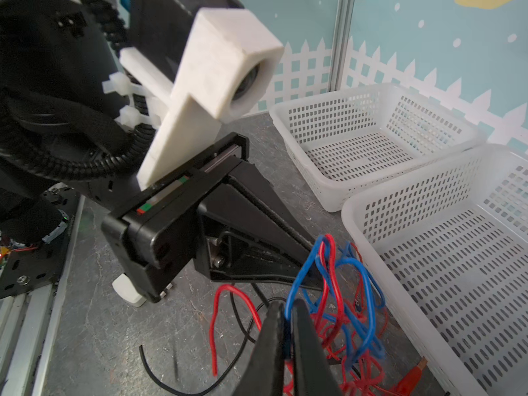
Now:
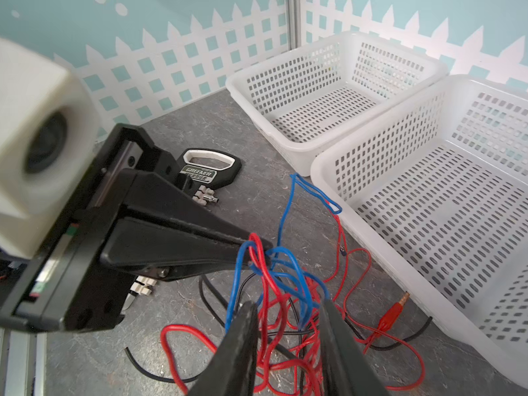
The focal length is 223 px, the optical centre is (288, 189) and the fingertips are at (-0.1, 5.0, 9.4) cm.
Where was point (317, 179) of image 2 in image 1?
[347, 218]
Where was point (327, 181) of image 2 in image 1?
[356, 223]
